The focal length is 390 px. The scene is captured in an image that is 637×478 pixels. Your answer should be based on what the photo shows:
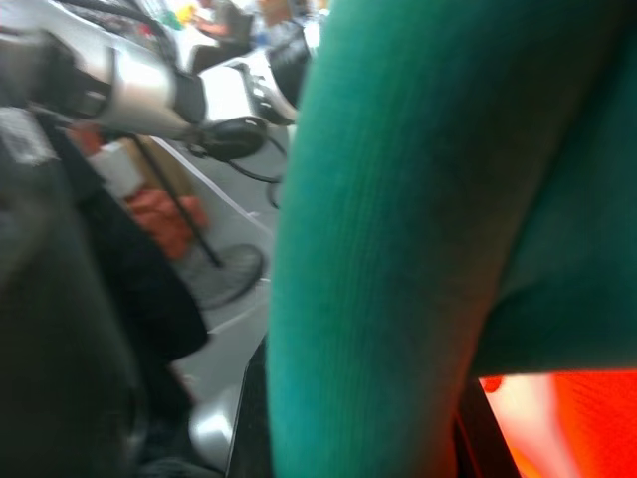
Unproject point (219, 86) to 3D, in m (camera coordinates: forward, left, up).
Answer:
(0.341, 0.082, 0.133)

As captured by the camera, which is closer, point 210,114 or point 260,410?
point 260,410

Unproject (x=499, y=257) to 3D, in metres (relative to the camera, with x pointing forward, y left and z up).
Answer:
(0.062, -0.030, -0.003)

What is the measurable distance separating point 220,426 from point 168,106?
0.289 meters

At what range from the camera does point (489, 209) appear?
0.058 meters

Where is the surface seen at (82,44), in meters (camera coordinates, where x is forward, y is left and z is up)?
(0.251, 0.149, 0.126)

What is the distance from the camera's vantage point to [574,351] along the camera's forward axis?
2.65 inches

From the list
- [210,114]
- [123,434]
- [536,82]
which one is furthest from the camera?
[210,114]

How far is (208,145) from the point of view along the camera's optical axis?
13.89 inches

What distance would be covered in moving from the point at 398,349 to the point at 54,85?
279 mm

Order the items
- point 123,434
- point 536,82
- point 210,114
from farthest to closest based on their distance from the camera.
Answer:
point 210,114, point 123,434, point 536,82

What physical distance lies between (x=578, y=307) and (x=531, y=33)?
1.70 inches

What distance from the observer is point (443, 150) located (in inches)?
2.17

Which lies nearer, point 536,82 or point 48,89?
point 536,82

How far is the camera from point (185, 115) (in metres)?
0.325

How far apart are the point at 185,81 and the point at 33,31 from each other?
0.366 ft

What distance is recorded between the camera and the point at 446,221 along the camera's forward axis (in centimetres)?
5.8

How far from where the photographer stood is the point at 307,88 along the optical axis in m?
0.061

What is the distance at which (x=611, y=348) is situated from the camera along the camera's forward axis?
0.213 ft

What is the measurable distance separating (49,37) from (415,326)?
0.917 ft

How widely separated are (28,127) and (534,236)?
20.6 cm

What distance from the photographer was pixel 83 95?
0.863 ft

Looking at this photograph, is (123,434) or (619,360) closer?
(619,360)
